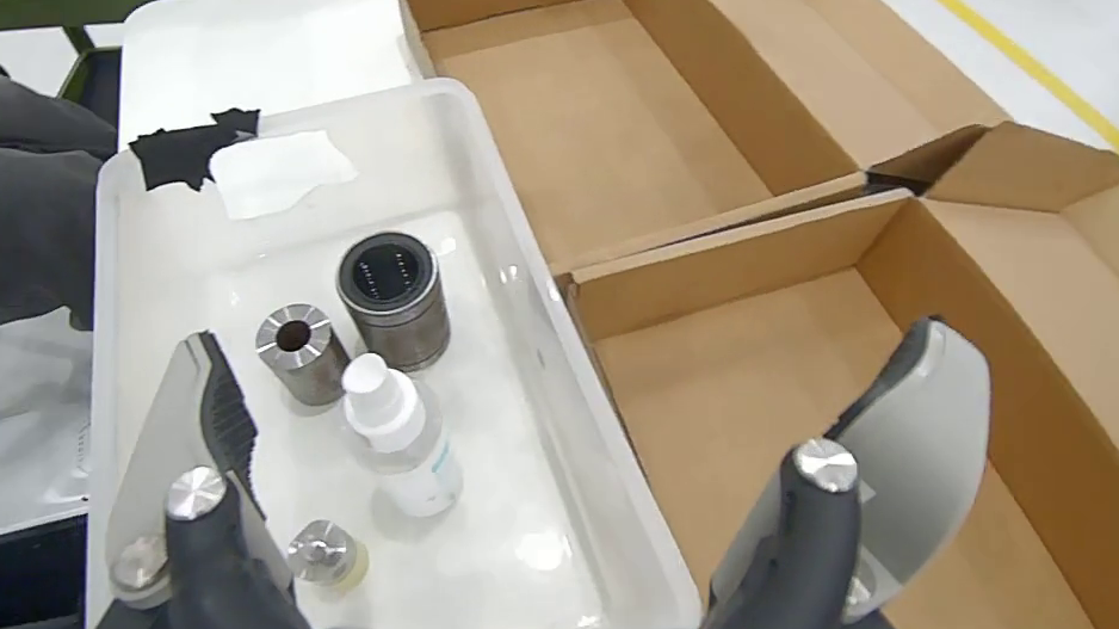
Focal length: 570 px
What is the depth value of the white cap in mm? Roughly is fine. Answer in JSON.
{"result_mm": 219}

How long is the white cap from one end to the other in mm? Roughly is fine. Answer in JSON.
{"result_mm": 40}

need width of the white cap
Measure in mm. Roughly is fine. Answer in JSON.
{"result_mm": 28}

